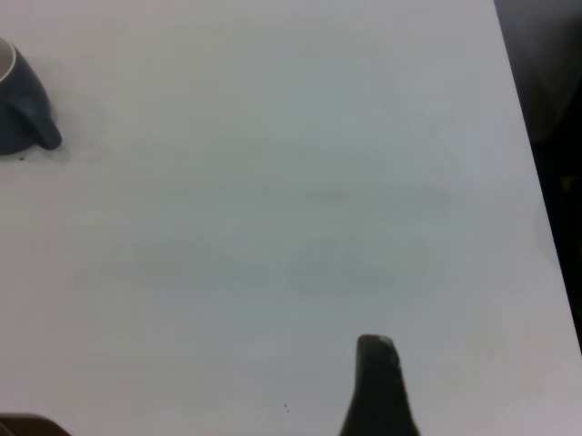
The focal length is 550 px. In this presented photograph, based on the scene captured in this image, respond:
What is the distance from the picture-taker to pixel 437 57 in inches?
24.83

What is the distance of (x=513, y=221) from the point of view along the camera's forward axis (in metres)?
0.53

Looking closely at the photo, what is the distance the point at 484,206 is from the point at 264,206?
0.696ft

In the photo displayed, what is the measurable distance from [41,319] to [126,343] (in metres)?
0.08

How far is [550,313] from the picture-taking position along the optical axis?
1.593 ft

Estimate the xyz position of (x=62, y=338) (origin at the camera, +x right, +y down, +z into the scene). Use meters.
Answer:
(-0.186, 0.096, 0.464)

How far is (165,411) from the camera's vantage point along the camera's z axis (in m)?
0.44

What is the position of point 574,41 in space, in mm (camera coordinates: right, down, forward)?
(482, -304, 932)

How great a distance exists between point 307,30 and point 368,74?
94mm

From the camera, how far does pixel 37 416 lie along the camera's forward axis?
43.5 centimetres

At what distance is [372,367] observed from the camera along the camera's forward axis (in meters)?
0.11

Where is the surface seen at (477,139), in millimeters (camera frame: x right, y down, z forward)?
(198, -86, 576)

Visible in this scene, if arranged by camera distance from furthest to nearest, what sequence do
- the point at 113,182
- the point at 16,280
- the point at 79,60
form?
1. the point at 79,60
2. the point at 113,182
3. the point at 16,280

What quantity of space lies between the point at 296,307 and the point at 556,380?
221 mm

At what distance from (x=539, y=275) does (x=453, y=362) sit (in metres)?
0.12

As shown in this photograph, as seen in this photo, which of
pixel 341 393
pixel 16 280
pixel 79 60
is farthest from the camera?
pixel 79 60

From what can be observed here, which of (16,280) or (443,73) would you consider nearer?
(16,280)

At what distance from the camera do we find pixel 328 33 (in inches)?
25.38

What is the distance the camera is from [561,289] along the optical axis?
1.631 ft

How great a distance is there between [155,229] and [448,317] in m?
0.28

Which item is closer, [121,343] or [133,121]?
[121,343]

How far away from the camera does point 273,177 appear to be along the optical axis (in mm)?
547

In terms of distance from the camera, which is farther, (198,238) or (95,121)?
(95,121)
